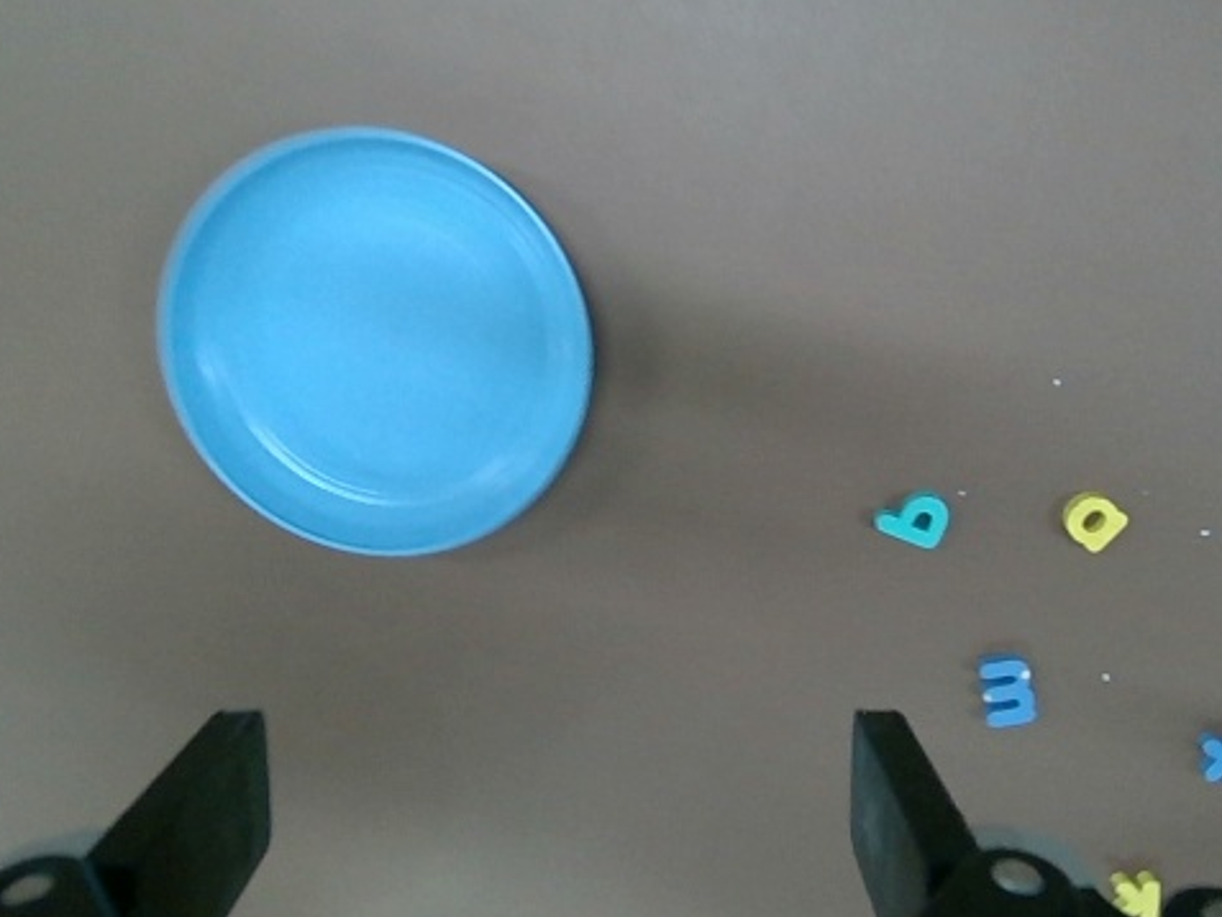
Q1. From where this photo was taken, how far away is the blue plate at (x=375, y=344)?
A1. 46.4 centimeters.

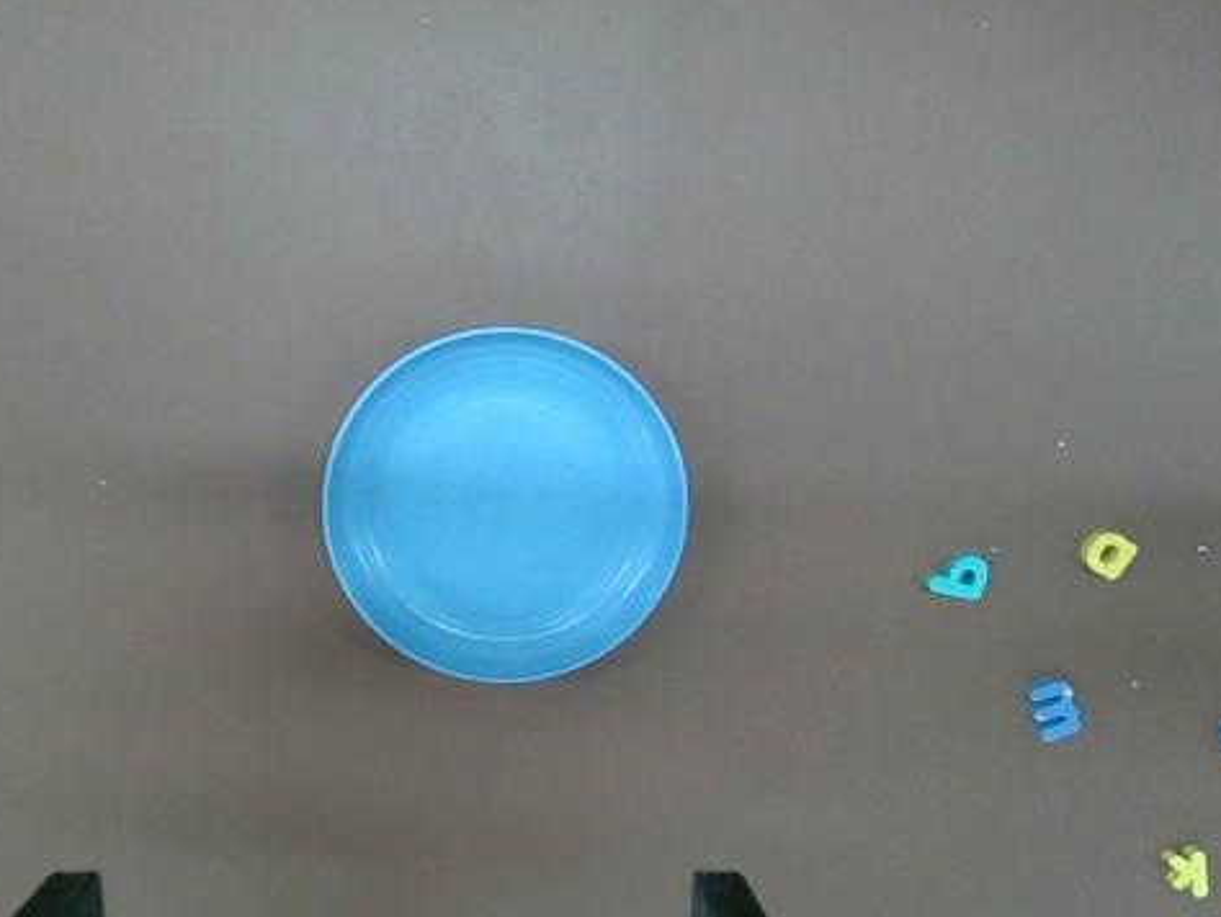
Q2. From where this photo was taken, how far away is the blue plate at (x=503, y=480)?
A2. 55.2 centimeters.

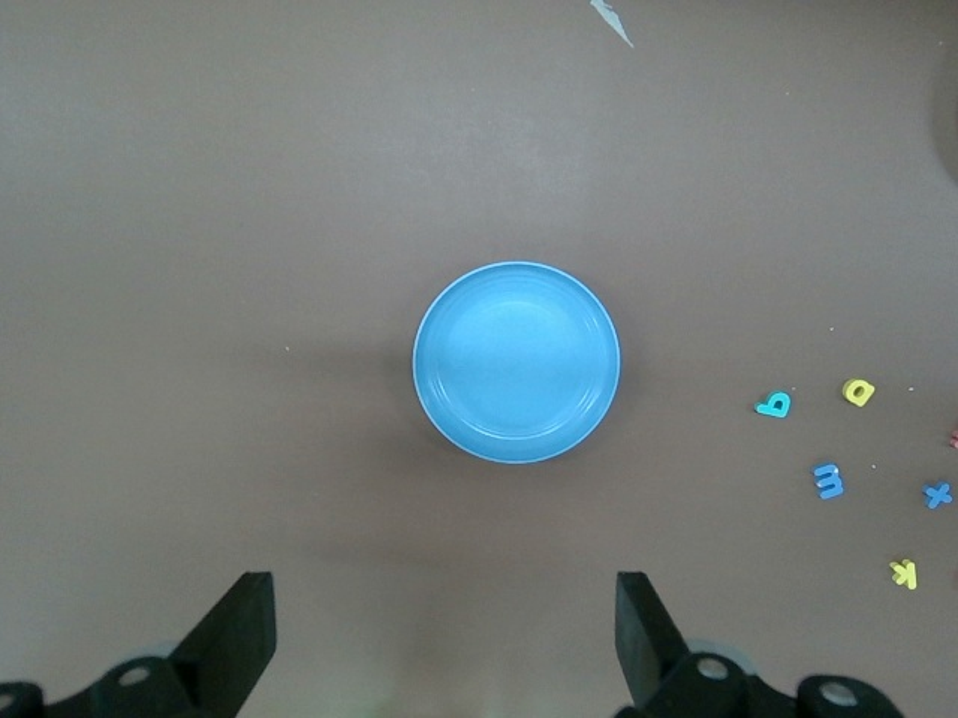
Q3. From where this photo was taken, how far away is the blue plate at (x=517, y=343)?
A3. 56.4 centimeters.

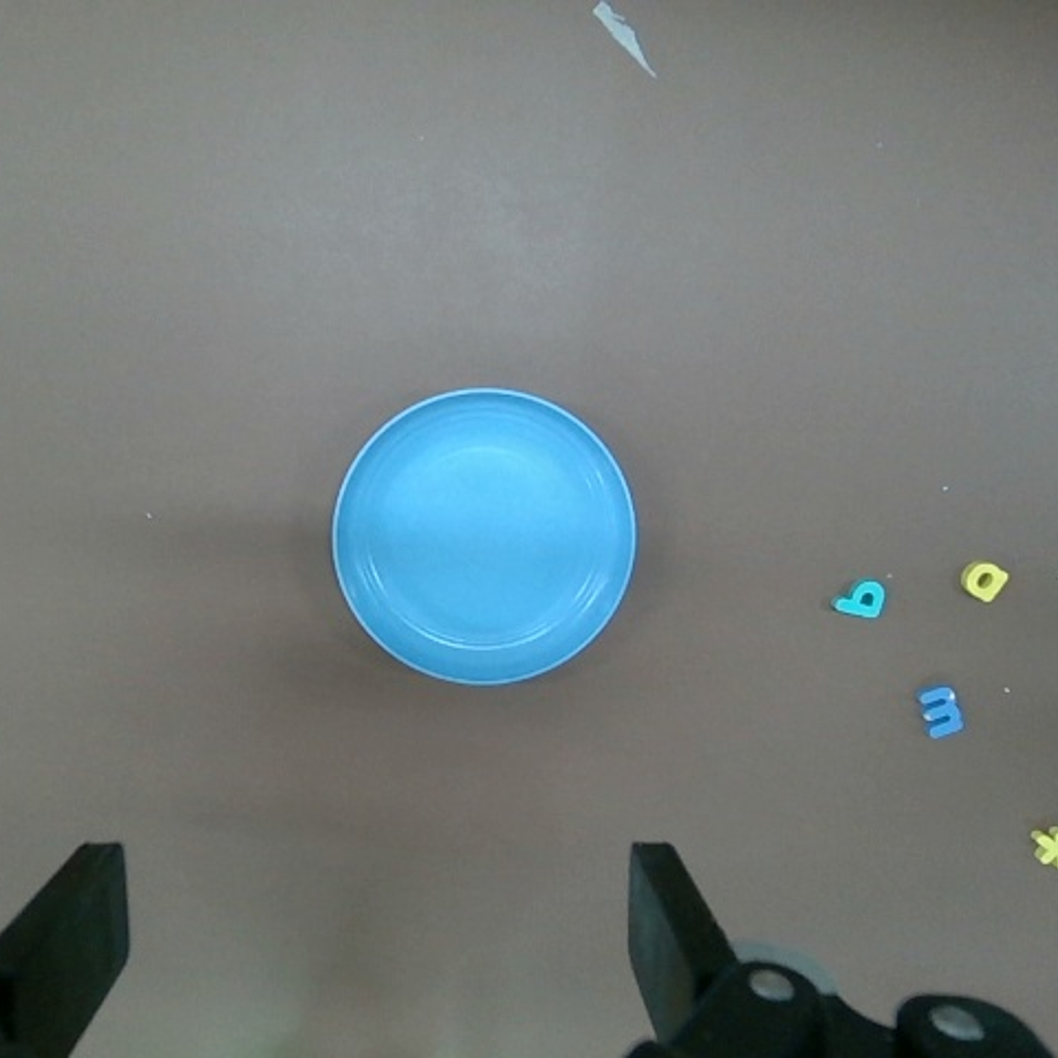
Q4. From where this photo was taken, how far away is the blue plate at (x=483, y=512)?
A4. 56.8 centimeters.

